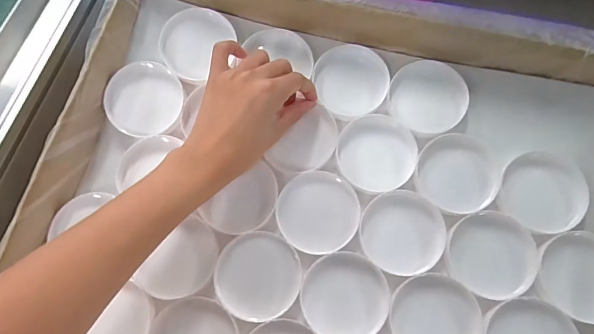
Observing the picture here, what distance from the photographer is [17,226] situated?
1.106 ft

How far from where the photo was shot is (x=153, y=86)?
0.411 metres

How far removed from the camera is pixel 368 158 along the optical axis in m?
0.402

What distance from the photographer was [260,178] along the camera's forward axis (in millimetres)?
389

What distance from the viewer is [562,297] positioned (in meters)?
0.357

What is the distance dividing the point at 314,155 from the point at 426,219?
0.404ft

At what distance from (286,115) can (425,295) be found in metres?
0.210

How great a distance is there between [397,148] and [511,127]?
0.121 meters

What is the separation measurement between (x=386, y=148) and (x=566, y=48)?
0.187 m

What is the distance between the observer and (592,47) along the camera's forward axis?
371mm

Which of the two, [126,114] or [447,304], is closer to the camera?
[447,304]

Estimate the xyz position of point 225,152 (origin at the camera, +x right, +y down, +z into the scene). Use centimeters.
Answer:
(-5.9, -1.2, 33.6)

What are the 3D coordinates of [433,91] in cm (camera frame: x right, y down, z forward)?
(14.0, -7.8, 41.4)

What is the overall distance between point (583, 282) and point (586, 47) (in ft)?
0.699

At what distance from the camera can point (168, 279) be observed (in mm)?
375

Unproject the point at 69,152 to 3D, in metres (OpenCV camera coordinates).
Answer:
(-0.210, -0.014, 0.372)

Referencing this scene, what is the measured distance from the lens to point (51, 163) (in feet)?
1.178

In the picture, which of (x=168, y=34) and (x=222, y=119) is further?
(x=168, y=34)

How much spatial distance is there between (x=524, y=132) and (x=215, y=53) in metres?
0.313

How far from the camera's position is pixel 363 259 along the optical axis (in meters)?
0.366

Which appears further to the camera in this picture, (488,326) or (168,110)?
(168,110)
